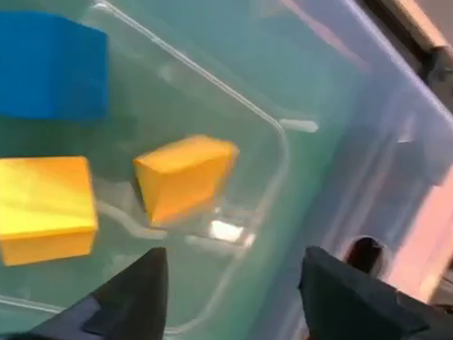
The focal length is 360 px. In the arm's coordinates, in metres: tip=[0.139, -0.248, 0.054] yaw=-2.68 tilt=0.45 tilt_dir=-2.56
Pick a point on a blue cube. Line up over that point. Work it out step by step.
Blue cube: pixel (40, 64)
Spot straight below the gripper: (164, 201)
Gap right in the picture ≈ -0.047 m
Gap up in the picture ≈ 0.056 m
Picture right, in the arm's axes = (cos(yaw), sin(yaw)) = (cos(-2.68), sin(-2.68)) = (-0.895, -0.445)
Picture up, in the arm's axes = (-sin(yaw), cos(yaw)) = (0.445, -0.895)
Move = gap right · picture right + gap up · picture up = -0.047 · (-0.895, -0.445) + 0.056 · (0.445, -0.895) = (0.067, -0.029) m
Goal = tip + move = (0.139, -0.248) + (0.067, -0.029) = (0.206, -0.277) m
Distance to move = √(0.067² + (-0.029)²) = 0.073 m
Lined up before the move (within 0.02 m)? 0.073 ≥ 0.02, so no
